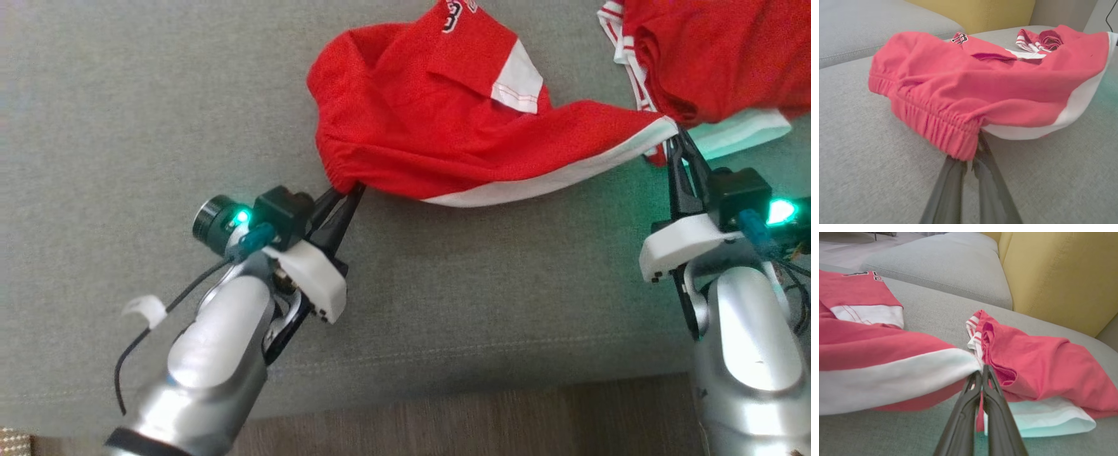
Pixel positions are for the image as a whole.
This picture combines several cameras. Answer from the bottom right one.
Estimate, in the real 3D scene, the distance from the surface at (1003, 333) to the yellow backrest near (1075, 272).
About 38.5 cm

How far is the surface at (948, 312) located from the surface at (926, 373)?
About 20.4 cm

Between the surface at (1003, 333) and the yellow backrest near (1075, 272), how much farther out is the latter?
About 22.4 cm

From the camera, how far is the surface at (948, 312)?
About 28.1 cm

Compare the surface at (926, 373) with the surface at (965, 318): which one is closer to the camera?
The surface at (926, 373)

I'd like the distance from the camera to the surface at (1072, 344).
About 22.8 cm

